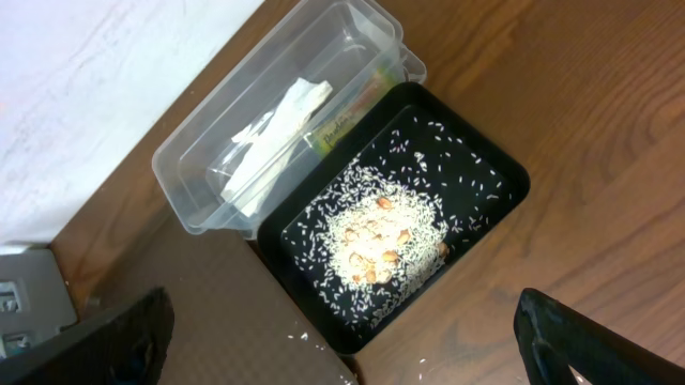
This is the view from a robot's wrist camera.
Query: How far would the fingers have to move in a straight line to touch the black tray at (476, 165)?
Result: 33.6 centimeters
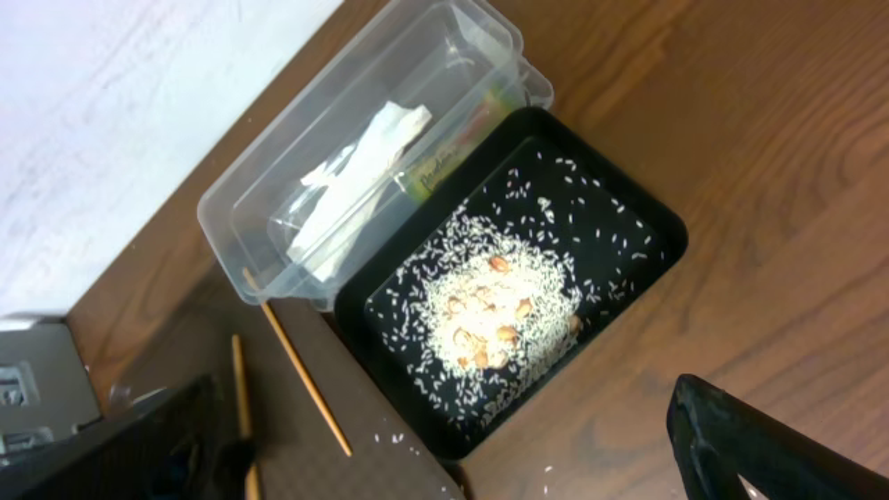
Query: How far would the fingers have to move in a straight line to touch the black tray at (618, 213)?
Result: 33.7 centimeters
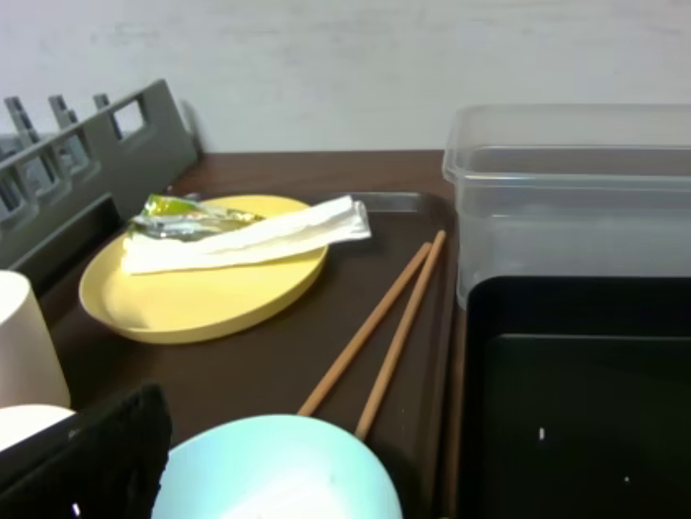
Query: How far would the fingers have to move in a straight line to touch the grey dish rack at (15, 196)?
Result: 43.5 centimeters
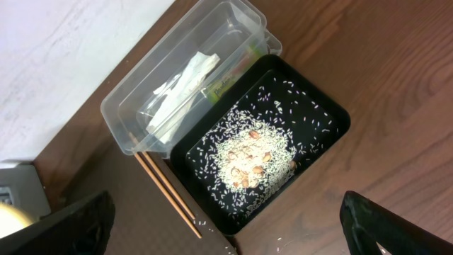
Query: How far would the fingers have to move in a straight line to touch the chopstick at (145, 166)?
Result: 42.5 centimeters
